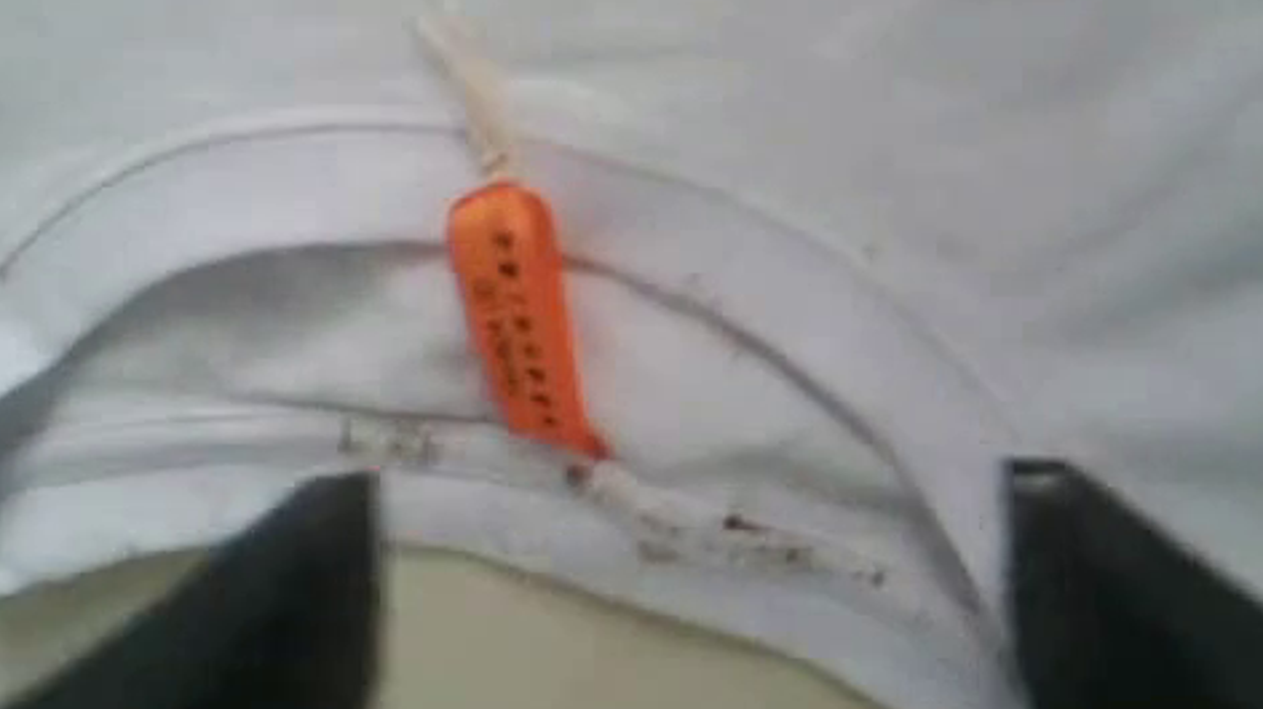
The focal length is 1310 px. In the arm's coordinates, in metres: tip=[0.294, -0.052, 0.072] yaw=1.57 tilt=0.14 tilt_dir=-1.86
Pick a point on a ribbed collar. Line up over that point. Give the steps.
Ribbed collar: pixel (734, 234)
Where the gripper would land: (761, 239)
Gap right in the picture: about -0.004 m
Gap up in the picture: about 0.000 m
Picture right, in the arm's axes = (cos(yaw), sin(yaw)) = (cos(1.57), sin(1.57)) = (0.001, 1.000)
Picture up, in the arm's axes = (-sin(yaw), cos(yaw)) = (-1.000, 0.001)
Move = gap right * picture right + gap up * picture up = -0.004 * (0.001, 1.000) + 0.000 * (-1.000, 0.001) = (0.000, -0.004) m
New position = tip + move = (0.294, -0.052) + (0.000, -0.004) = (0.294, -0.056) m
Length of the move = sqrt(0.000^2 + (-0.004)^2) = 0.004 m
Lined up already (within 0.02 m)? 0.004 < 0.02, so yes
